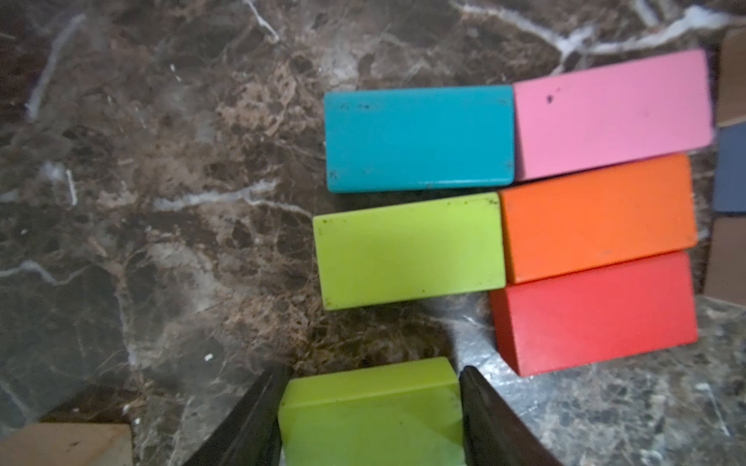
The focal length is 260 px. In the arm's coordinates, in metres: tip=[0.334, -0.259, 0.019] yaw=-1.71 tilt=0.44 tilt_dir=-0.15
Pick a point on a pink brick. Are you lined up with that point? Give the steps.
Pink brick: at (633, 110)
Spot straight below the gripper: (370, 379)
Offset right in the picture ≈ 0.083 m
Offset up in the picture ≈ 0.086 m
Picture right, in the arm's axes = (cos(yaw), sin(yaw)) = (cos(-1.71), sin(-1.71)) = (-0.139, -0.990)
Picture up, in the arm's axes = (-sin(yaw), cos(yaw)) = (0.990, -0.139)
Move = offset right * picture right + offset up * picture up = 0.083 * (-0.139, -0.990) + 0.086 * (0.990, -0.139) = (0.074, -0.094) m
Target = tip + move = (0.334, -0.259) + (0.074, -0.094) = (0.408, -0.353) m
Distance to move = sqrt(0.074^2 + (-0.094)^2) = 0.120 m
Lined up (within 0.02 m)? 0.120 >= 0.02, so no
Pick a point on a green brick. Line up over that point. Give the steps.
Green brick: at (382, 414)
Spot straight below the gripper: (370, 379)
Offset right in the picture ≈ 0.004 m
Offset up in the picture ≈ -0.002 m
Picture right, in the arm's axes = (cos(yaw), sin(yaw)) = (cos(-1.71), sin(-1.71)) = (-0.139, -0.990)
Picture up, in the arm's axes = (-sin(yaw), cos(yaw)) = (0.990, -0.139)
Move = offset right * picture right + offset up * picture up = 0.004 * (-0.139, -0.990) + (-0.002) * (0.990, -0.139) = (-0.003, -0.004) m
Target = tip + move = (0.334, -0.259) + (-0.003, -0.004) = (0.331, -0.263) m
Distance to move = sqrt((-0.003)^2 + (-0.004)^2) = 0.005 m
Lined up already (within 0.02 m)? 0.005 < 0.02, so yes
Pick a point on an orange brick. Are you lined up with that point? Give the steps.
Orange brick: at (615, 214)
Spot straight below the gripper: (370, 379)
Offset right in the picture ≈ 0.079 m
Offset up in the picture ≈ 0.056 m
Picture right, in the arm's axes = (cos(yaw), sin(yaw)) = (cos(-1.71), sin(-1.71)) = (-0.139, -0.990)
Picture up, in the arm's axes = (-sin(yaw), cos(yaw)) = (0.990, -0.139)
Move = offset right * picture right + offset up * picture up = 0.079 * (-0.139, -0.990) + 0.056 * (0.990, -0.139) = (0.044, -0.086) m
Target = tip + move = (0.334, -0.259) + (0.044, -0.086) = (0.378, -0.345) m
Distance to move = sqrt(0.044^2 + (-0.086)^2) = 0.097 m
Lined up (within 0.02 m)? 0.097 >= 0.02, so no
